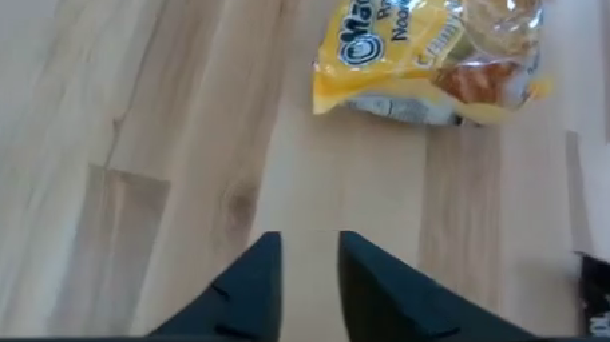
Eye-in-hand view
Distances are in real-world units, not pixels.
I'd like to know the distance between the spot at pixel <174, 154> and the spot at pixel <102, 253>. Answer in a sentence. The 3D distance between the spot at pixel <174, 154> and the spot at pixel <102, 253> comes to 5.8 centimeters.
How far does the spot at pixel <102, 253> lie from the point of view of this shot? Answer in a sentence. Looking through the camera, the spot at pixel <102, 253> is about 19.0 centimeters away.
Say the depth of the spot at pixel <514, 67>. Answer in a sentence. The spot at pixel <514, 67> appears at a camera distance of 21.4 centimeters.
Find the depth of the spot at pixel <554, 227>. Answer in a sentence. The spot at pixel <554, 227> has a depth from the camera of 25.3 centimeters.
